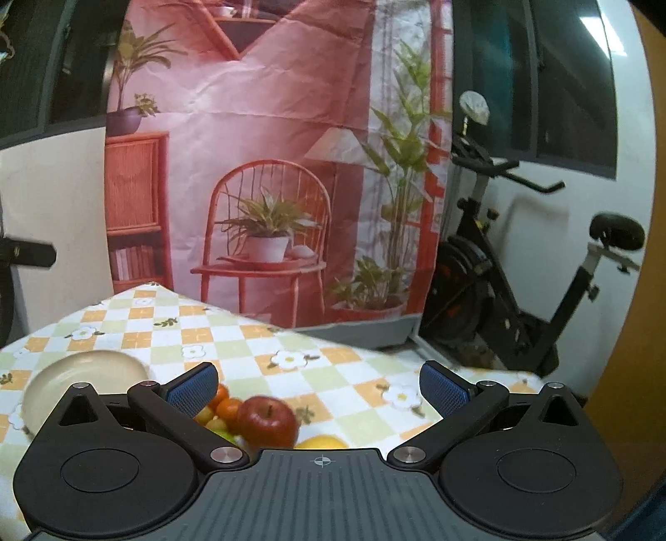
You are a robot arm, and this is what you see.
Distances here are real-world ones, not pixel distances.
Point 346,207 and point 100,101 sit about 1198 mm from each other.
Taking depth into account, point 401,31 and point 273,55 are 533 mm apart.
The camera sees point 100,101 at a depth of 919 mm.
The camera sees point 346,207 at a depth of 1059 mm.
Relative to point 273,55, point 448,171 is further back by 412 mm.
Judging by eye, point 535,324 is 893 mm from the camera.
